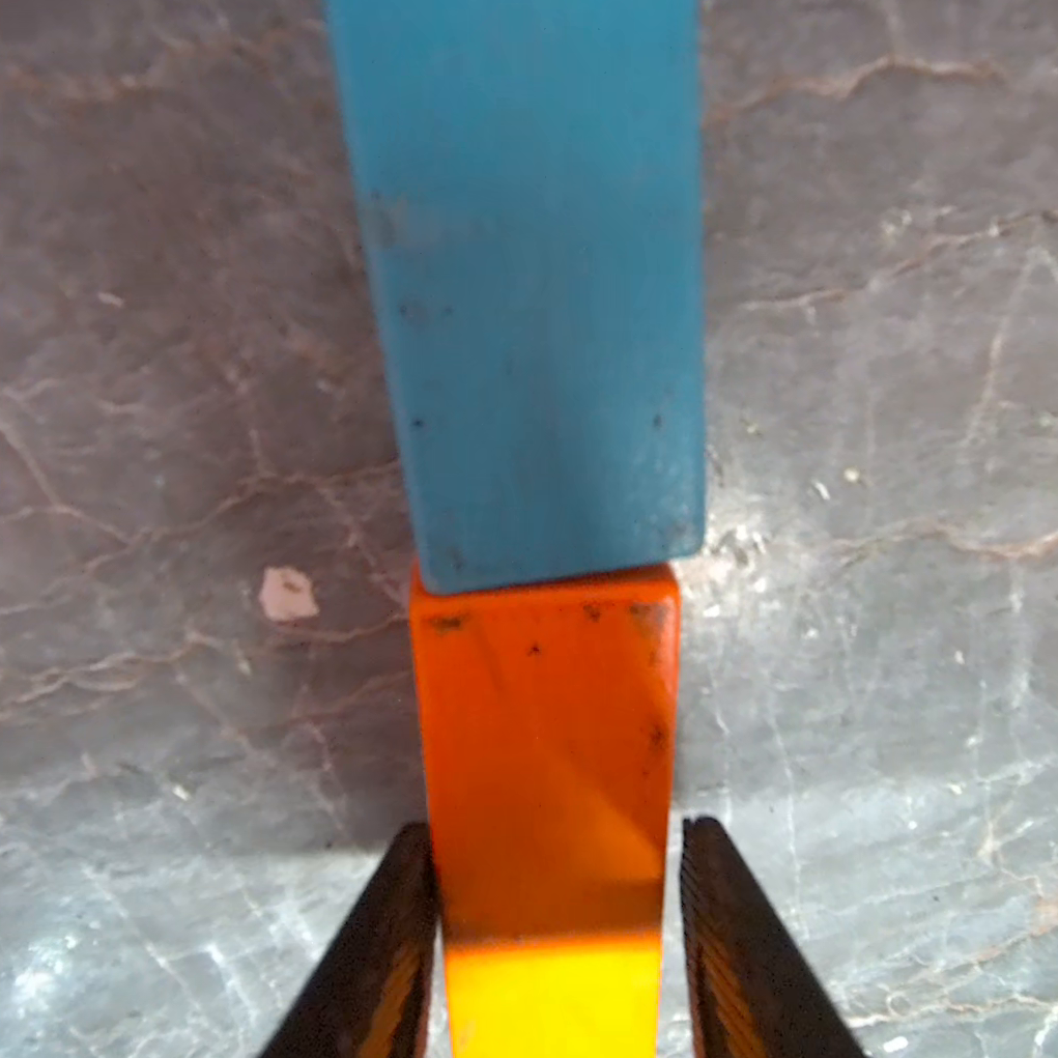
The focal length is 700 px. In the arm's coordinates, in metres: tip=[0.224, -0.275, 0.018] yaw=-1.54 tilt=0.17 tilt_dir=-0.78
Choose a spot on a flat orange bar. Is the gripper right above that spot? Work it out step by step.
Flat orange bar: pixel (547, 726)
Where the gripper would land: (561, 854)
Gap right in the picture ~ -0.002 m
Gap up in the picture ~ 0.027 m
Picture right, in the arm's axes = (cos(yaw), sin(yaw)) = (cos(-1.54), sin(-1.54)) = (0.031, -1.000)
Picture up, in the arm's axes = (-sin(yaw), cos(yaw)) = (1.000, 0.031)
Move = gap right * picture right + gap up * picture up = -0.002 * (0.031, -1.000) + 0.027 * (1.000, 0.031) = (0.027, 0.003) m
New position = tip + move = (0.224, -0.275) + (0.027, 0.003) = (0.251, -0.272) m
Length of the move = sqrt(0.027**2 + 0.003**2) = 0.027 m
Lined up (within 0.02 m)? 0.027 >= 0.02, so no
